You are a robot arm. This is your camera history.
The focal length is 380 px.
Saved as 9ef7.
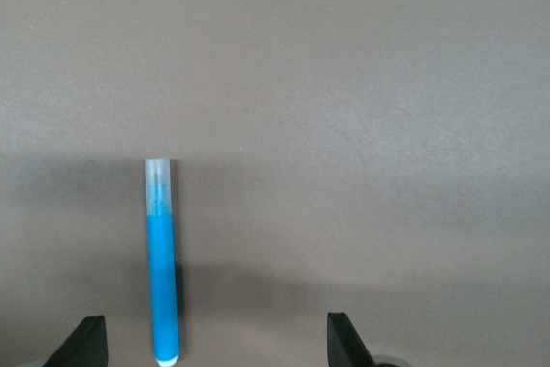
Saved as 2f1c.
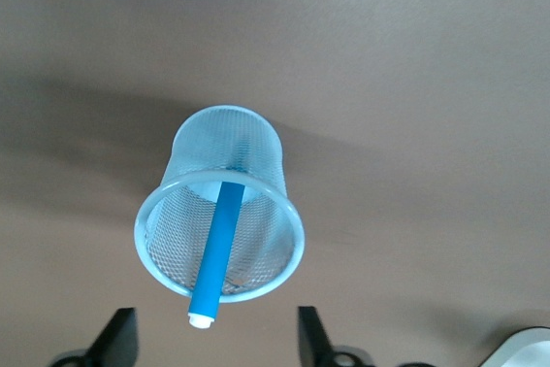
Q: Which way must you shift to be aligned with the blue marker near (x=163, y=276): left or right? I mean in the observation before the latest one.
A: Looks like left.
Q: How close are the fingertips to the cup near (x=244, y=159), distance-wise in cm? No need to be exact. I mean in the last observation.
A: The fingertips are 8 centimetres from the cup near (x=244, y=159).
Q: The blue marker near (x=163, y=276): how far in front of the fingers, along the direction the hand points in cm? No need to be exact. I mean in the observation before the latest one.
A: That'd be 7 centimetres.
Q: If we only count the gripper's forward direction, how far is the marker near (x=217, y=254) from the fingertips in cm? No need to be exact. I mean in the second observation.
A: 5 centimetres.
